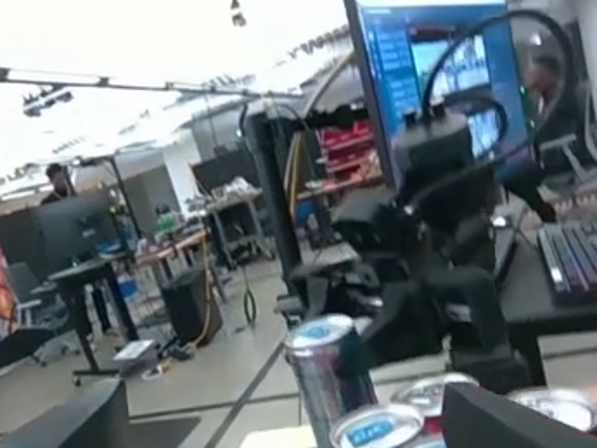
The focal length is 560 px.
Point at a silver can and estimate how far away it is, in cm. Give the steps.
Location: (324, 346)
Edge pixels: (304, 411), (373, 387)
Size in pixels = sqrt((373 - 304)^2 + (411 - 387)^2) = 73 px
Physical size: about 5.3 cm
Distance = focal length * physical size / size in pixels = 560 * 5.3 / 73 = 40.7 cm
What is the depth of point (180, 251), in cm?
497.6
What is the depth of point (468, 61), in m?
1.166
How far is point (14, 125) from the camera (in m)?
5.115
